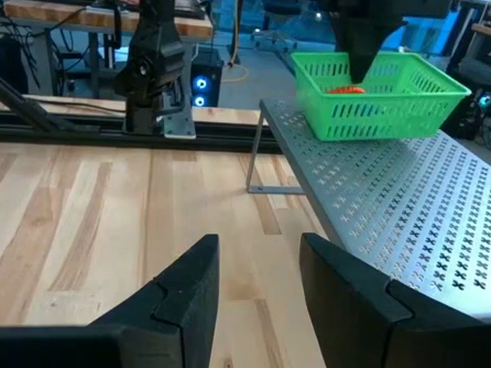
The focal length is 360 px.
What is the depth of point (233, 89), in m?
3.189
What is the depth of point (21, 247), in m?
0.374
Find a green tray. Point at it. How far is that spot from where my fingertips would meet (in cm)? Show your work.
Where the fingertips would meet: pixel (267, 255), depth ≈ 10.9 cm
Green tray: pixel (412, 97), depth ≈ 34.5 cm
Ahead = object depth - fingertip depth = 34.5 - 10.9 = 23.6 cm
Right of the fingertips ≈ 16.3 cm
Down from the fingertips ≈ -11.1 cm
Distance = √(ahead² + right² + down²) = √(23.6² + 16.3² + (-11.1)²) = 30.8 cm
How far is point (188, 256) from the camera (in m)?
0.089
